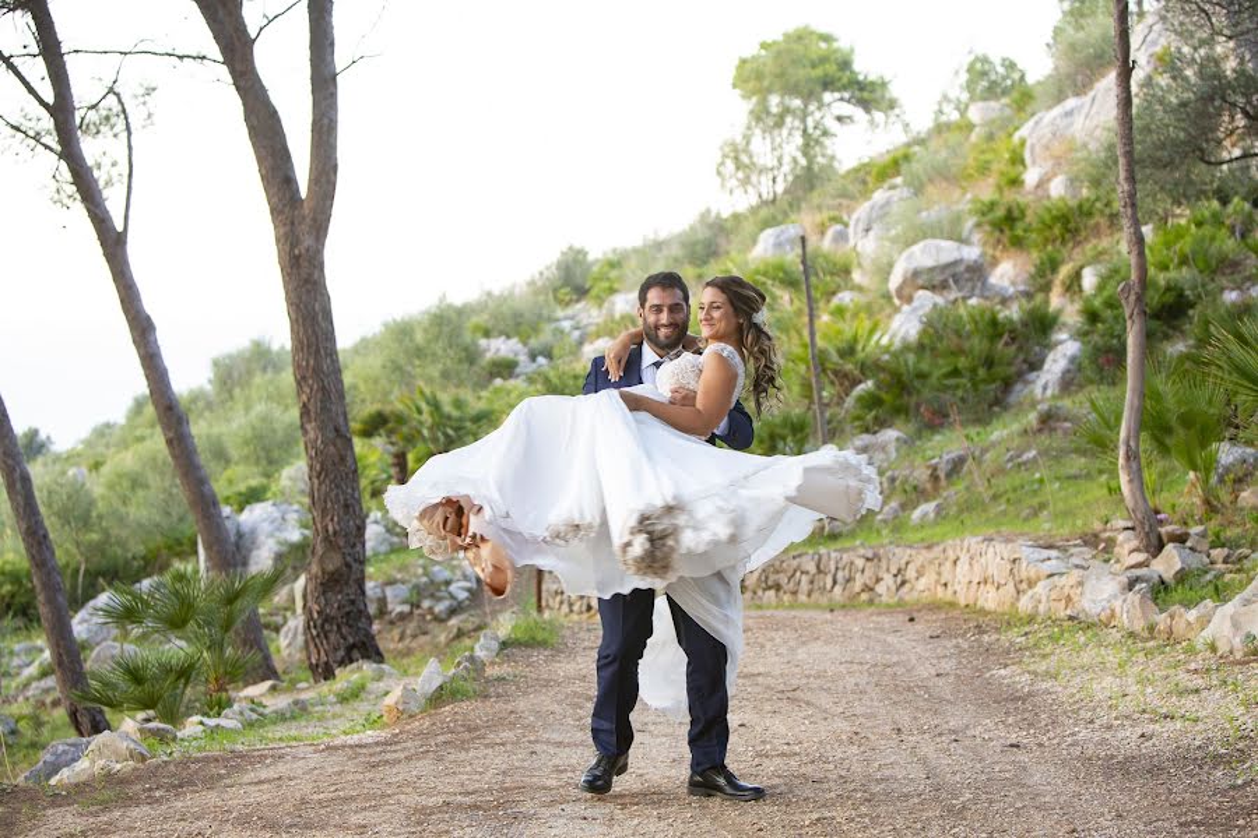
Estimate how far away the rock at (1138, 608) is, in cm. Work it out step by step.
Endpoints: (1138, 585), (1138, 633)
Real size ≈ 30.3 cm
Apparent size = 633 - 585 = 48 px
Focal length ≈ 1360 px
Distance from the camera = focal length * real size / apparent size = 1360 * 30.3 / 48 = 858.5 cm
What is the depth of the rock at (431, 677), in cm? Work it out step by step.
Endpoints: (442, 666), (416, 694)
Real size ≈ 23.5 cm
Apparent size = sqrt((442 - 416)^2 + (694 - 666)^2) = 38 px
Distance from the camera = focal length * real size / apparent size = 1360 * 23.5 / 38 = 841.1 cm
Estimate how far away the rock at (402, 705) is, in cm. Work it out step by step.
Endpoints: (382, 716), (422, 699)
Real size ≈ 26.4 cm
Apparent size = sqrt((422 - 382)^2 + (716 - 699)^2) = 43 px
Distance from the camera = focal length * real size / apparent size = 1360 * 26.4 / 43 = 835.0 cm
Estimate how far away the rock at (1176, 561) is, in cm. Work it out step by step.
Endpoints: (1160, 577), (1207, 557)
Real size ≈ 33.8 cm
Apparent size = sqrt((1207 - 1160)^2 + (577 - 557)^2) = 51 px
Distance from the camera = focal length * real size / apparent size = 1360 * 33.8 / 51 = 901.3 cm
